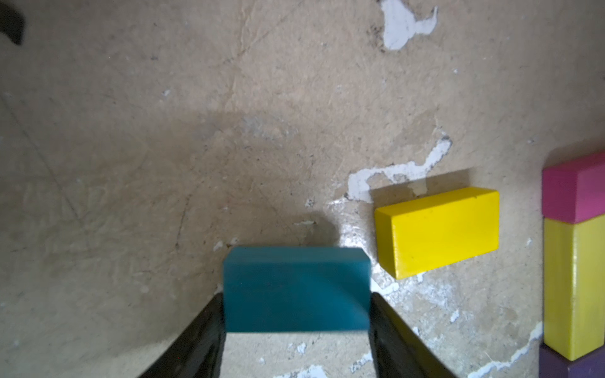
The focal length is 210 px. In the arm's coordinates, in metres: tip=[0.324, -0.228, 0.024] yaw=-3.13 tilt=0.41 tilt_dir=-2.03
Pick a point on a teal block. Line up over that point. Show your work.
Teal block: pixel (293, 289)
Where the gripper would land: (300, 305)
Offset right in the picture ≈ -0.004 m
Offset up in the picture ≈ 0.013 m
Picture right, in the arm's axes = (cos(yaw), sin(yaw)) = (cos(-3.13), sin(-3.13)) = (-1.000, -0.012)
Picture up, in the arm's axes = (-sin(yaw), cos(yaw)) = (0.012, -1.000)
Move = offset right * picture right + offset up * picture up = -0.004 * (-1.000, -0.012) + 0.013 * (0.012, -1.000) = (0.004, -0.013) m
Target = tip + move = (0.324, -0.228) + (0.004, -0.013) = (0.328, -0.241) m
Distance to move = sqrt(0.004^2 + (-0.013)^2) = 0.014 m
Already lined up (within 0.02 m)? 0.014 < 0.02, so yes
